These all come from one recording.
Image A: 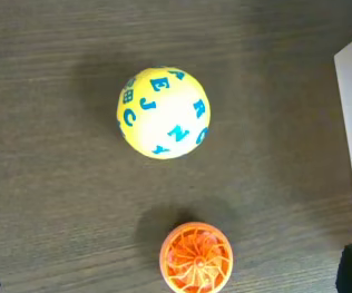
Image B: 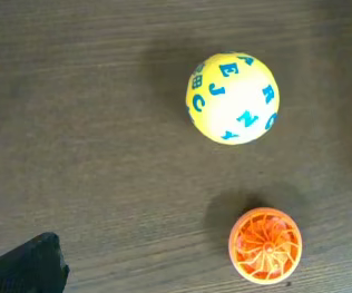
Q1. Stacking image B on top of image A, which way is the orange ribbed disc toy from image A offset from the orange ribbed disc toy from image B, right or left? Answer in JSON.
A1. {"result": "left"}

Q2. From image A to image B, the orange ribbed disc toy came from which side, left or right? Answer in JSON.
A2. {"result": "left"}

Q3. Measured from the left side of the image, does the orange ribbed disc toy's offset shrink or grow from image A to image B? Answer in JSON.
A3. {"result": "grow"}

